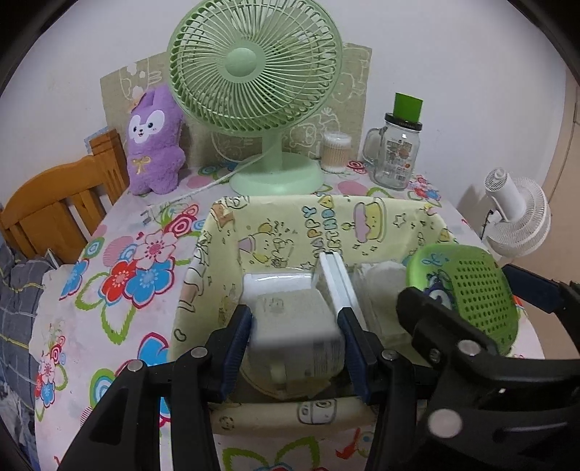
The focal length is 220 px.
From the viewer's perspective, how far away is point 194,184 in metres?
0.391

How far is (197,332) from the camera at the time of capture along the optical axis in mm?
105

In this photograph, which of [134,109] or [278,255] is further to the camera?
[134,109]

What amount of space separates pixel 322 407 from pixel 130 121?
513 millimetres

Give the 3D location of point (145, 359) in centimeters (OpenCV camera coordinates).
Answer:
(-14.2, 10.3, 16.4)

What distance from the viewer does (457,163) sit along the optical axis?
1.658ft

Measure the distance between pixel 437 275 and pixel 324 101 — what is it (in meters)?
0.242

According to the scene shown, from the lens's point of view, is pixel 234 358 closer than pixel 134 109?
Yes

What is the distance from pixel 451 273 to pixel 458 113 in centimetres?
61.4

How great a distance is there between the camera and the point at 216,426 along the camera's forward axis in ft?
0.208

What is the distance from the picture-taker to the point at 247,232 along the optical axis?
18.5 cm

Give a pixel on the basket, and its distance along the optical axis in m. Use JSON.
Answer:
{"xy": [218, 254], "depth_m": 0.157}

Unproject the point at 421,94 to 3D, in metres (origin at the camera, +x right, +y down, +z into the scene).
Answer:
(0.310, -0.383, 0.364)

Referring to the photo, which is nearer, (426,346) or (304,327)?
(426,346)

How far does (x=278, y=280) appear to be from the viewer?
224mm

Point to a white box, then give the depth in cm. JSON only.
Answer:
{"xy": [294, 326], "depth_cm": 10.3}

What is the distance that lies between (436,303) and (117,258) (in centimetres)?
35.9

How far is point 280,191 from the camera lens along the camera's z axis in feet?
1.138

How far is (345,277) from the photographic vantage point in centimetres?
18.1
